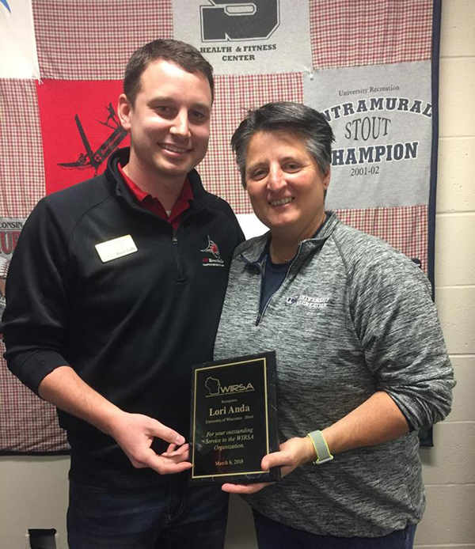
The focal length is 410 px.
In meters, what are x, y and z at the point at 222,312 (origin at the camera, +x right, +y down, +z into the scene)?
(-0.04, 0.10, 1.12)

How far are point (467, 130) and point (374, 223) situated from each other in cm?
48

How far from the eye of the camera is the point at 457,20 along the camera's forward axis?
4.77 ft

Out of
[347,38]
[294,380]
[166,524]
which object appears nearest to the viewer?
[294,380]

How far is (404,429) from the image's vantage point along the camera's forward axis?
0.87m

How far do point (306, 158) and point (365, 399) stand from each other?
579mm

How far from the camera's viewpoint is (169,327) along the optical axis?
1054 mm

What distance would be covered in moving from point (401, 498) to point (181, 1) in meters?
1.62

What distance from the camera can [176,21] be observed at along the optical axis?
1.43 meters

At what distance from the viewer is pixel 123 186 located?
108 centimetres

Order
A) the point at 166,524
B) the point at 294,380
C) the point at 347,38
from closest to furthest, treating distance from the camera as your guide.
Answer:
1. the point at 294,380
2. the point at 166,524
3. the point at 347,38

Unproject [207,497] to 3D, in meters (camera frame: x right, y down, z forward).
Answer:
(-0.09, 0.64, 1.18)

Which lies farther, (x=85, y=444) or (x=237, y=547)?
(x=237, y=547)

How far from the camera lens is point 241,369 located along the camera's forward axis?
942 millimetres

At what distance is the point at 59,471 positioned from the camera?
161 cm

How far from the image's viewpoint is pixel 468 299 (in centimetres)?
156

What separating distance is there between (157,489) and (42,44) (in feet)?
4.85

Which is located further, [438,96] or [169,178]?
[438,96]

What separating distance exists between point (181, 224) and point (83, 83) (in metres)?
0.73

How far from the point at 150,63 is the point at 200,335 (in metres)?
0.70

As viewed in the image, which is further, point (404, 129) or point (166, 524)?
point (404, 129)

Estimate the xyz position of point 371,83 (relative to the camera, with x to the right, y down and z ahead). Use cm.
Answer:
(47, -67, 145)

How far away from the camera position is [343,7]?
1.42m
